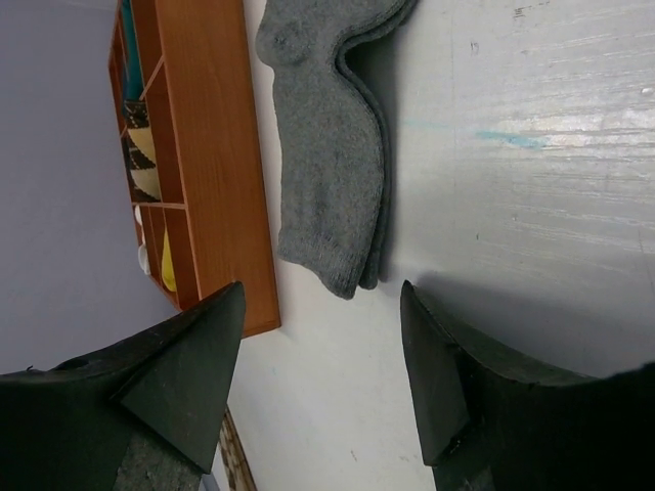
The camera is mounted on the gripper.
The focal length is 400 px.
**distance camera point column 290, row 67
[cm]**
18.6

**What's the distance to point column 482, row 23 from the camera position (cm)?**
10.6

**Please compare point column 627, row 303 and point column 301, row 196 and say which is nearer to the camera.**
point column 627, row 303

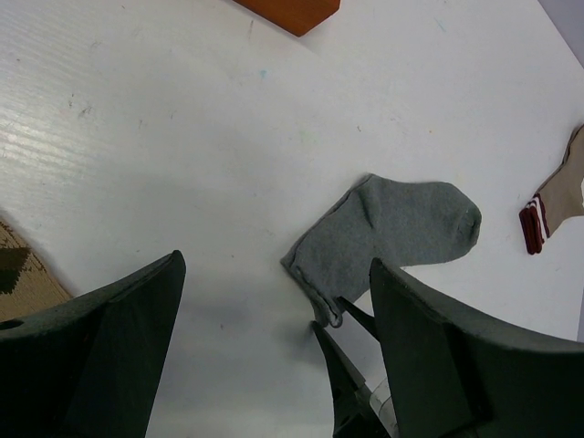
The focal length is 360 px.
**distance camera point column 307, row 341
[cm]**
29.9

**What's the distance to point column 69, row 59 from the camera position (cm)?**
20.3

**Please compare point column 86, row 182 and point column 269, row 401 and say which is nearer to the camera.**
point column 86, row 182

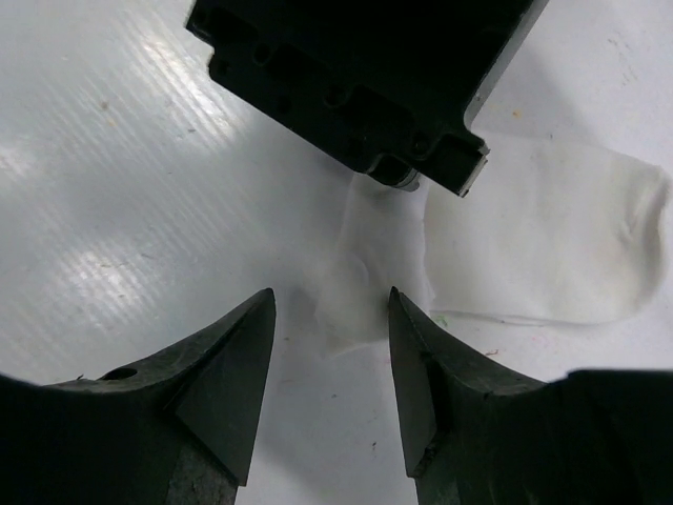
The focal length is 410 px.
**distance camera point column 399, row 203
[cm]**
16.9

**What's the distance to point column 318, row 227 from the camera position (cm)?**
18.2

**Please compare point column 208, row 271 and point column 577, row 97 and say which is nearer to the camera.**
point column 208, row 271

